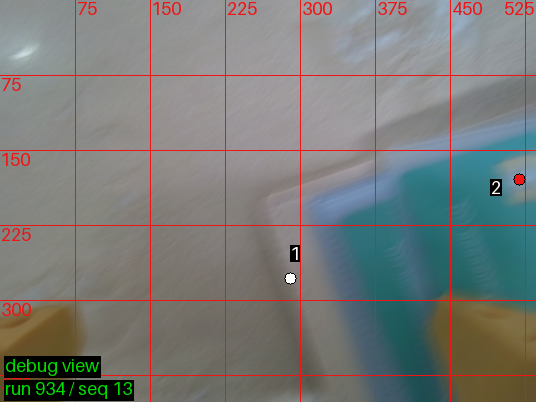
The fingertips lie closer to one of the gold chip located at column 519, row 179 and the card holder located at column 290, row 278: the card holder.
